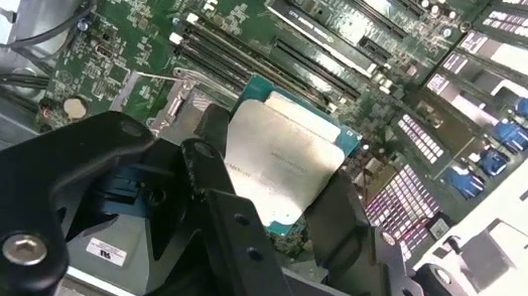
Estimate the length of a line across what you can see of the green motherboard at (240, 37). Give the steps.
True size ~ 33.4 cm
Edges: (75, 37), (462, 37)
Size in pixels = 462 - 75 = 387 px
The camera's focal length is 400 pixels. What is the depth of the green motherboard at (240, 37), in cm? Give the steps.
Depth = focal length * true size / size in pixels = 400 * 33.4 / 387 = 34.5 cm
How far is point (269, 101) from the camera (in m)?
0.133
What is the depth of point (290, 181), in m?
0.146
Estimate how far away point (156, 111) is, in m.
0.375
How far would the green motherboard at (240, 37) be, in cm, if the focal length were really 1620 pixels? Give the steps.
Depth = focal length * true size / size in pixels = 1620 * 33.4 / 387 = 139.8 cm
